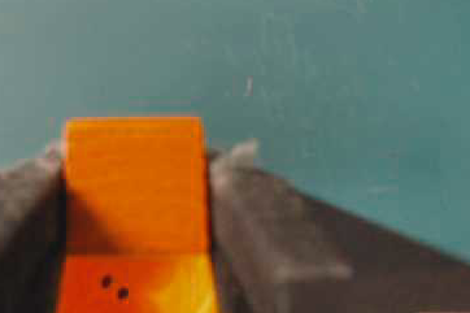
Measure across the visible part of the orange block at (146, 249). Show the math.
True size ≈ 2.3 cm
Endpoints: (66, 249), (208, 249)
Size in the image = 208 - 66 = 142 px
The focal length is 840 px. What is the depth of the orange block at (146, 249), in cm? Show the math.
Distance = focal length × true size / size in the image = 840 × 2.3 / 142 = 13.6 cm
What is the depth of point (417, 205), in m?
0.264
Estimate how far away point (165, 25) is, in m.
0.279
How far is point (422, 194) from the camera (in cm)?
26.5
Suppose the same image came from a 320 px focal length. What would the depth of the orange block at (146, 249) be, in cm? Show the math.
Distance = focal length × true size / size in the image = 320 × 2.3 / 142 = 5.2 cm
